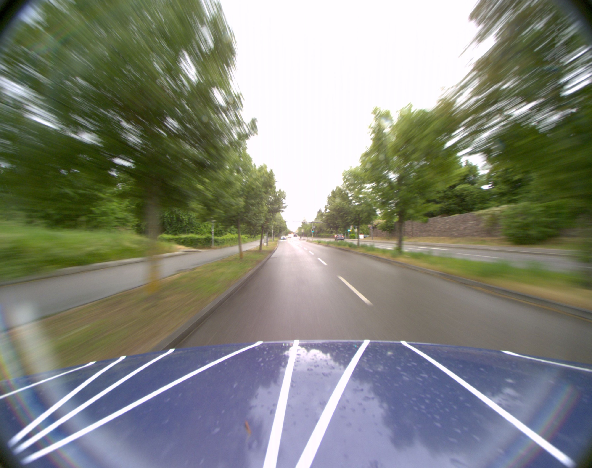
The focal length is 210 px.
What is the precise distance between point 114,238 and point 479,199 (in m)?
35.9

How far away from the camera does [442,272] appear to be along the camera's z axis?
24.3 feet

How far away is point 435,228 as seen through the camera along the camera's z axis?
29607 mm

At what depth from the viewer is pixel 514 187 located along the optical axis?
24311 millimetres

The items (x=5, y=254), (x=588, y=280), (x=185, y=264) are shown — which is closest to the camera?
(x=588, y=280)

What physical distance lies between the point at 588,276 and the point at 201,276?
10.7 meters

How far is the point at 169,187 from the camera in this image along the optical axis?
4739 mm

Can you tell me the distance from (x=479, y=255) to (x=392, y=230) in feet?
88.4

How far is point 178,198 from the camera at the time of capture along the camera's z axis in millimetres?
4832

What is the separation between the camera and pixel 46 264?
7.12 m

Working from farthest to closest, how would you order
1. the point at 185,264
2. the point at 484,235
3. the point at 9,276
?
the point at 484,235 > the point at 185,264 > the point at 9,276

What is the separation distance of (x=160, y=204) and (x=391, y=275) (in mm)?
11279

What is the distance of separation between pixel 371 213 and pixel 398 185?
623cm

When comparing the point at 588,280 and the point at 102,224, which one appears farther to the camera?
the point at 102,224

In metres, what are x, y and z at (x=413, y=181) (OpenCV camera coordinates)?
(6.12, -2.87, 10.92)

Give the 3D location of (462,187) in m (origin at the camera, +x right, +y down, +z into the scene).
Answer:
(21.23, -6.21, 26.70)

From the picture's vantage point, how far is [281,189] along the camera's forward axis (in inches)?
742

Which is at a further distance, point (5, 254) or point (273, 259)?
point (273, 259)

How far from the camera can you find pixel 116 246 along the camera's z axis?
10396mm

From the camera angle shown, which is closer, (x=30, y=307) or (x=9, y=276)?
(x=30, y=307)

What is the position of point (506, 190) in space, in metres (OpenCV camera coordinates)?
(23.48, -5.13, 23.30)

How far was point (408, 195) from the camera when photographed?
11.6 m

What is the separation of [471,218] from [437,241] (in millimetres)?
4517
